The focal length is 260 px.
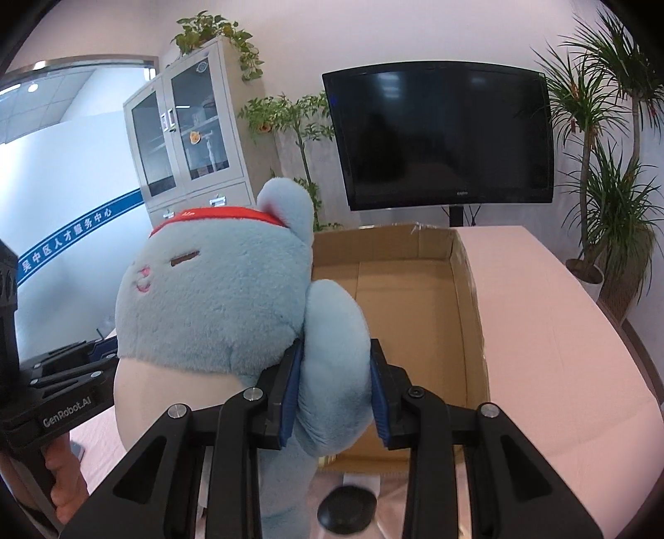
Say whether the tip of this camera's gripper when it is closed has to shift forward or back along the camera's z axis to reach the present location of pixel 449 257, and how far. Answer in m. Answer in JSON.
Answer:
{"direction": "forward", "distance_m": 0.295}

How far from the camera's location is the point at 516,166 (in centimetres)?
89.9

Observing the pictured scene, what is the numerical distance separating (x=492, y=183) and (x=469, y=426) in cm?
125.4

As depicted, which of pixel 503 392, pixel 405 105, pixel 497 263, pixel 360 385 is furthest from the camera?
pixel 405 105

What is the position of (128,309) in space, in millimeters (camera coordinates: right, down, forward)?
(-93, 17, 92)

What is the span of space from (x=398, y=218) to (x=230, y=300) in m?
1.35

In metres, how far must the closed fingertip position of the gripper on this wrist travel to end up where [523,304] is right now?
0.52

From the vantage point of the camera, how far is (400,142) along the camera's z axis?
101.1 cm

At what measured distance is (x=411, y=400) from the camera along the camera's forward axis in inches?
2.94

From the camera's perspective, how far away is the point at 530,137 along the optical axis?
80.7cm

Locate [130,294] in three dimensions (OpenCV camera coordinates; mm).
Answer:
(-93, 10, 93)

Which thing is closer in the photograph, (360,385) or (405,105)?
(360,385)

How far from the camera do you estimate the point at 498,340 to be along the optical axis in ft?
1.24

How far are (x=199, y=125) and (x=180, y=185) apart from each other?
1.221 ft

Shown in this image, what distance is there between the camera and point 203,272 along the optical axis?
10.0cm

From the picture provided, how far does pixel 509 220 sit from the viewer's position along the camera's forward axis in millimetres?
1185

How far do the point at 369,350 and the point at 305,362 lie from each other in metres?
0.03

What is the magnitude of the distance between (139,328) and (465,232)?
886 mm

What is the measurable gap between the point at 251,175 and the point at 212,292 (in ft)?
3.96

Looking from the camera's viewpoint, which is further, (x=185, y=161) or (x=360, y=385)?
(x=185, y=161)

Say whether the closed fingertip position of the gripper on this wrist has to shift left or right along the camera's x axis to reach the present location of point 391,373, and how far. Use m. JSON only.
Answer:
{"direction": "right", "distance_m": 0.023}

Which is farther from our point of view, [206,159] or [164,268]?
[206,159]

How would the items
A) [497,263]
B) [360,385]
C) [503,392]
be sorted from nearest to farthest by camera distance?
1. [360,385]
2. [503,392]
3. [497,263]

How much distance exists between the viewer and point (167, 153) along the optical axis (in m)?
1.14

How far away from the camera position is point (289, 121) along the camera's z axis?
1.17 meters

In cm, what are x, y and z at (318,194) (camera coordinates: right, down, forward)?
(-6.8, -45.6, 143.6)

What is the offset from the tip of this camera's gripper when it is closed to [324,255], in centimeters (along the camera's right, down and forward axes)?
(-1.2, -7.0, 35.7)
